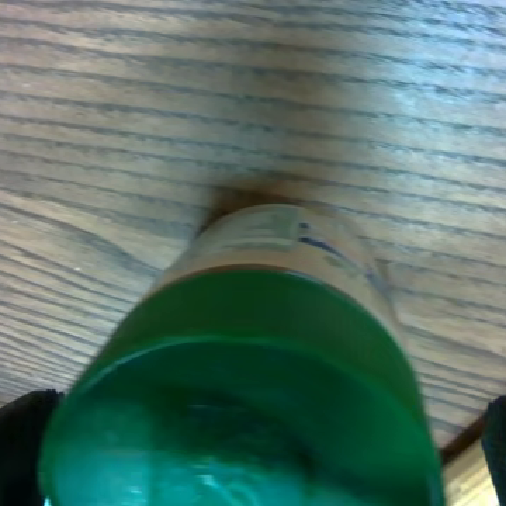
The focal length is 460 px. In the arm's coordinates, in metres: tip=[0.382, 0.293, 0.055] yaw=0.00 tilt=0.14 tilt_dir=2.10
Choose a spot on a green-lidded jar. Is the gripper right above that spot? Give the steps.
Green-lidded jar: at (241, 405)
Where the gripper would land: (286, 300)
Error right in the image ≈ -0.003 m
Error up in the image ≈ 0.020 m, after correcting for the viewing angle (in raw pixels, the point is below the landing spot)
Image right, in the arm's axes = (cos(yaw), sin(yaw)) = (cos(0.00), sin(0.00)) = (1.000, 0.000)
Image up, in the arm's axes = (-sin(yaw), cos(yaw)) = (0.000, 1.000)
Move = error right × image right + error up × image up = -0.003 × (1.000, 0.000) + 0.020 × (0.000, 1.000) = (-0.003, 0.020) m
New position = tip + move = (0.382, 0.293) + (-0.003, 0.020) = (0.379, 0.313) m
Length of the move = √((-0.003)² + 0.020²) = 0.02022 m
Lined up (within 0.02 m)? 0.02022 ≥ 0.02, so no
